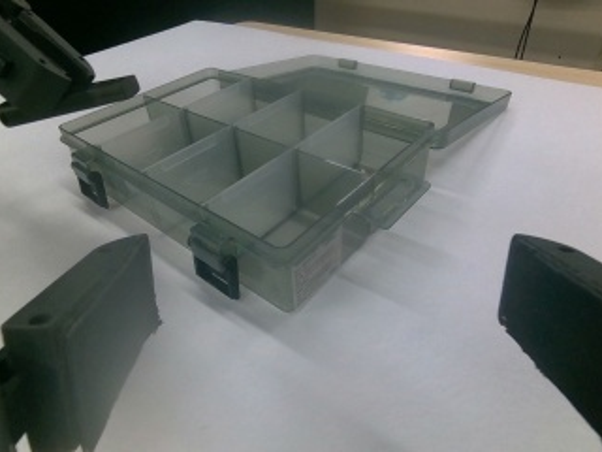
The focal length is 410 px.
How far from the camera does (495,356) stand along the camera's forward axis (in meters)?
0.16

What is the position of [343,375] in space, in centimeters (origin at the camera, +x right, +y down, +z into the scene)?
(1.6, 5.7, 15.6)

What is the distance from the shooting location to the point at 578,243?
8.04 inches

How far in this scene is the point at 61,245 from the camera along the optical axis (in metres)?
0.22

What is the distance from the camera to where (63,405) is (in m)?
0.06

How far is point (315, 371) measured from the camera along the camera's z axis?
0.16 metres

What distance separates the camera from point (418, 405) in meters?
0.14

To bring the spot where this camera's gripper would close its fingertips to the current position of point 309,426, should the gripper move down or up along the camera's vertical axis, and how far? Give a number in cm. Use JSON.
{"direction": "down", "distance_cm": 6.1}

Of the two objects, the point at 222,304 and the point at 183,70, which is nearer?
the point at 222,304

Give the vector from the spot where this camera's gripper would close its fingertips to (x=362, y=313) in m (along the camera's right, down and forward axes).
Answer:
(0.021, 0.030, 0.066)

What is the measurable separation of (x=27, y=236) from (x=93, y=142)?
0.231 feet

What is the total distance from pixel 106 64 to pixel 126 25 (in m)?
0.30

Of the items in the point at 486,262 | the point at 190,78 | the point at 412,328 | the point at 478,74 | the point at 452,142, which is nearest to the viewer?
the point at 412,328

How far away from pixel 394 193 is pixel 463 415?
0.10 metres

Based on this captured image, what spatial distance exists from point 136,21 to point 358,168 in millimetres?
651

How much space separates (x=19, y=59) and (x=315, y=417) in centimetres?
17.4

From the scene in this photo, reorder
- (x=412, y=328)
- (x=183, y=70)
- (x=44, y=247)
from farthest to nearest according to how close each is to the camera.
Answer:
(x=183, y=70), (x=44, y=247), (x=412, y=328)

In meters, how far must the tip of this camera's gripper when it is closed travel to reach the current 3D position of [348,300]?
0.08

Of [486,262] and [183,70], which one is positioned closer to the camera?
[486,262]

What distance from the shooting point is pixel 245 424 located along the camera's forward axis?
143mm

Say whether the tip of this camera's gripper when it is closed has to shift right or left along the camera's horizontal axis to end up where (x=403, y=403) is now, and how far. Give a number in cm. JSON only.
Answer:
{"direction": "right", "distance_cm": 3.1}

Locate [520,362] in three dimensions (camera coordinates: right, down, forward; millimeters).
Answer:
(83, 52, 156)

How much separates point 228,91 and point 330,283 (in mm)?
166

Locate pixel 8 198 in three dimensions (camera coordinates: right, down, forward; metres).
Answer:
(-0.195, -0.018, 0.265)

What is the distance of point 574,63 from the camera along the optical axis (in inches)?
48.65

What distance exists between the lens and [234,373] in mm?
159

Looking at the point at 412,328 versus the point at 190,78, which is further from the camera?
the point at 190,78
